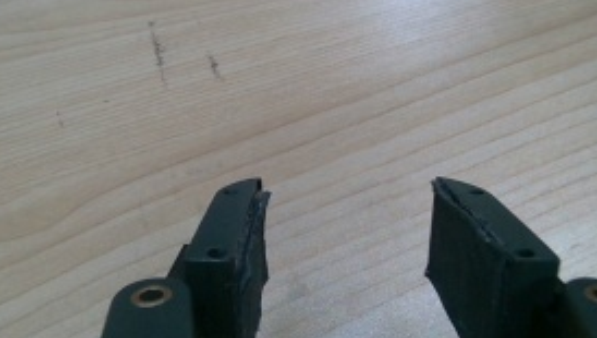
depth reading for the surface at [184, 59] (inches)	7.9
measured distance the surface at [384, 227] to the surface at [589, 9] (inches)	5.5
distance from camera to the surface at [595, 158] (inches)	6.4
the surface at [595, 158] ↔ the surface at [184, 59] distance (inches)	6.3
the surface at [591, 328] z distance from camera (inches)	2.4
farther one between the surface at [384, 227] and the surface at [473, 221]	surface at [384, 227]
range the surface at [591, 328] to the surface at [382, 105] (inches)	5.0
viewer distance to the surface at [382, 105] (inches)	7.1
